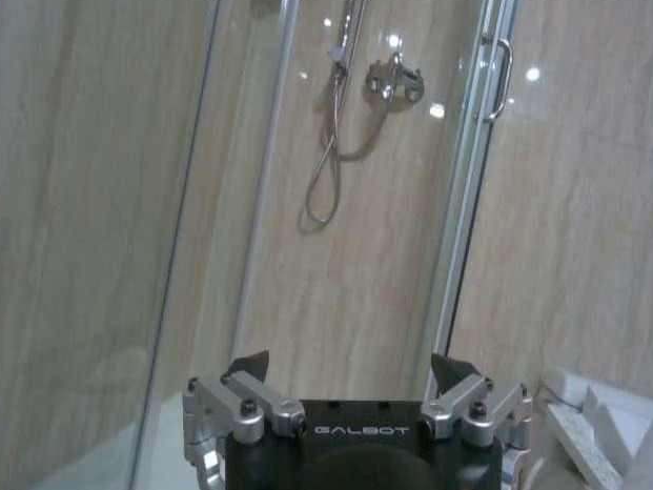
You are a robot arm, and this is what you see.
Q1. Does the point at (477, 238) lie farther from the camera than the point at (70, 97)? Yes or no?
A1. Yes

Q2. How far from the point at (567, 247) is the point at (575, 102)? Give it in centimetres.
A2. approx 38.8 cm

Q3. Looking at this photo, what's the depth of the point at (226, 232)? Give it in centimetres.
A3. That's 135.9 cm.

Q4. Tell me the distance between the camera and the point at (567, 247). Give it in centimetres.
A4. Looks like 118.1 cm.

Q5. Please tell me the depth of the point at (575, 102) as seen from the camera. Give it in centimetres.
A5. Its depth is about 118.9 cm.

